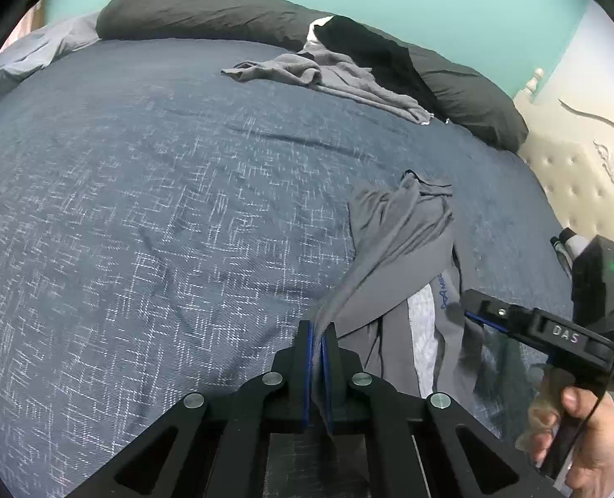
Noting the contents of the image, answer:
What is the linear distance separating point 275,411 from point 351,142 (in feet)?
1.116

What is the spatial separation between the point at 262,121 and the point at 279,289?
0.226m

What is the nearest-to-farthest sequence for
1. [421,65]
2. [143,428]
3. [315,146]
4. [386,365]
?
1. [143,428]
2. [386,365]
3. [315,146]
4. [421,65]

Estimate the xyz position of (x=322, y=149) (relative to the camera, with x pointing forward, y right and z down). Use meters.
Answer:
(0.291, 0.018, -0.120)

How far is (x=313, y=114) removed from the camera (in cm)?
35.5

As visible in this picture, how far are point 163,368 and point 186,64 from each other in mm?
540

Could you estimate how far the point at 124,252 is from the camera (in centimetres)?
14.2

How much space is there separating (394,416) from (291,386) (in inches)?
1.35

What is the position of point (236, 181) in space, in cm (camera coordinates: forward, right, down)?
(21.2, -6.2, -5.9)

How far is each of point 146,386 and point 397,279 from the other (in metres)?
0.189

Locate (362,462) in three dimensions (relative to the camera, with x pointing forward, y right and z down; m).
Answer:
(0.115, 0.034, 0.134)

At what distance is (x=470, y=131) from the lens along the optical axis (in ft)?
2.600

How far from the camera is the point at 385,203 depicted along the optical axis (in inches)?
9.79

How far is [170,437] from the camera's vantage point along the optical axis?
4.9 centimetres

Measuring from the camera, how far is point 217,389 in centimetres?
12.3

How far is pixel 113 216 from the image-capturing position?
150mm

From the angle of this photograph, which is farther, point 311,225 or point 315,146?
point 315,146

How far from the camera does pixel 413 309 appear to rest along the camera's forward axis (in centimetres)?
18.3

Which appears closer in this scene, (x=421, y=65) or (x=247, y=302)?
(x=247, y=302)

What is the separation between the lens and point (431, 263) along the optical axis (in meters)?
0.209

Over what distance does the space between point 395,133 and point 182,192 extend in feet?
1.363

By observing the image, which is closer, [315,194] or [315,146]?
[315,194]

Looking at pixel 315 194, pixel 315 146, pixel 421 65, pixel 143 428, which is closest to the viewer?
pixel 143 428
